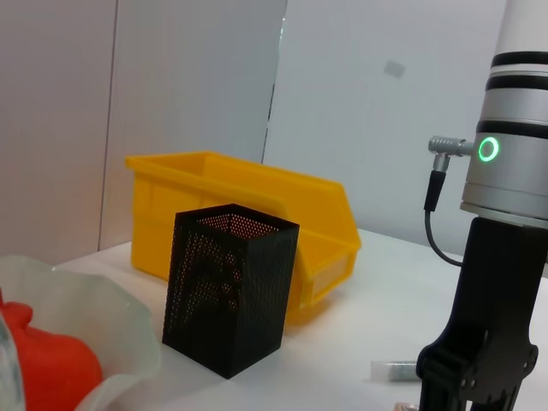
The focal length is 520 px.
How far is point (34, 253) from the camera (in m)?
0.507
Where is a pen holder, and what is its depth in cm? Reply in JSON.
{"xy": [233, 252], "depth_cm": 36.7}
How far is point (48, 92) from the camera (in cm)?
47.7
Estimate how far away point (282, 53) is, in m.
0.877
